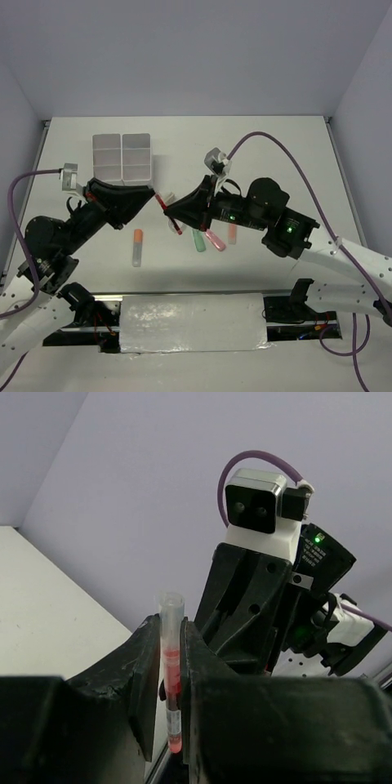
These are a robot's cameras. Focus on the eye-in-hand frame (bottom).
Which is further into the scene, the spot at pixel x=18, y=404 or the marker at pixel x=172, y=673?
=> spot at pixel x=18, y=404
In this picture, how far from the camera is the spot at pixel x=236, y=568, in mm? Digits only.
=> 236
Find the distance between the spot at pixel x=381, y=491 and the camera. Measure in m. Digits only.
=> 0.686
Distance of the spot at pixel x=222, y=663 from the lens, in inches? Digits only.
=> 3.6
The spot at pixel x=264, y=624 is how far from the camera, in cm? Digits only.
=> 22.9
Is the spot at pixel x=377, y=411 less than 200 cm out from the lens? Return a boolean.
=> true
